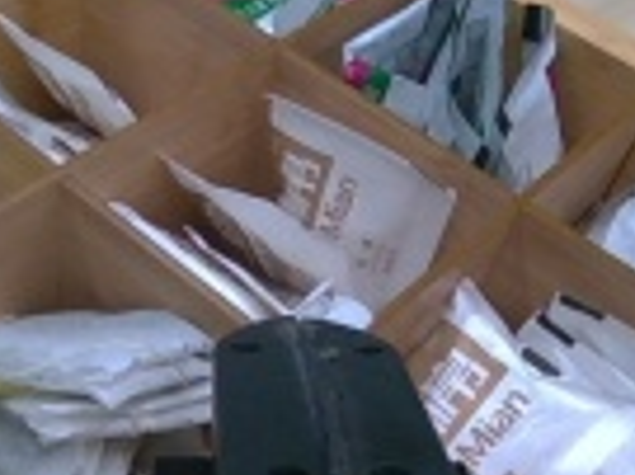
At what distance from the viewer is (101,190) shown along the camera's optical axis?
0.22 metres

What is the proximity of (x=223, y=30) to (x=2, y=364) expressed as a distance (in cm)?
11.6

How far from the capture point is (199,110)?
0.782ft

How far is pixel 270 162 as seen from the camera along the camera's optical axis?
0.25m

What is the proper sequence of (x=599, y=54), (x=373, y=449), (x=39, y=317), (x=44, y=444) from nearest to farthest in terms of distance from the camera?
(x=373, y=449) → (x=44, y=444) → (x=39, y=317) → (x=599, y=54)

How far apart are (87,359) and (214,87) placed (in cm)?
9.1

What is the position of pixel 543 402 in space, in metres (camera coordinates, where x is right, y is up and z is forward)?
(0.046, -0.034, 0.214)

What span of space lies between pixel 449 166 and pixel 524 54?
64 mm

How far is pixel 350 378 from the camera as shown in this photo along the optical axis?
4.43 inches

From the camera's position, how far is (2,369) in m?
0.18

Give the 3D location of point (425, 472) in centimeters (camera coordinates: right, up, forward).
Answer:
(0.9, -2.0, 8.6)

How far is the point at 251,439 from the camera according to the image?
0.09 metres

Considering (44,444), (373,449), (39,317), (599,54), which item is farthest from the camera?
(599,54)

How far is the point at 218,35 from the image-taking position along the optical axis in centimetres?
26.4

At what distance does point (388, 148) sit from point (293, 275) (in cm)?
3.9

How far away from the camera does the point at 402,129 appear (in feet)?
0.78

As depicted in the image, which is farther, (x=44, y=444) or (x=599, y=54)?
(x=599, y=54)

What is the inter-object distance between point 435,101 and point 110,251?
8.7 cm

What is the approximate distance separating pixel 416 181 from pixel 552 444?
0.07m

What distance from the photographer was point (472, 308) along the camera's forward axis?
220 millimetres

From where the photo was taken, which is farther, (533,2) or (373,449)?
(533,2)

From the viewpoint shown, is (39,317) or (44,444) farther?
(39,317)

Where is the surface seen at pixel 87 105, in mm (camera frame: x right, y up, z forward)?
(-60, 33, 263)
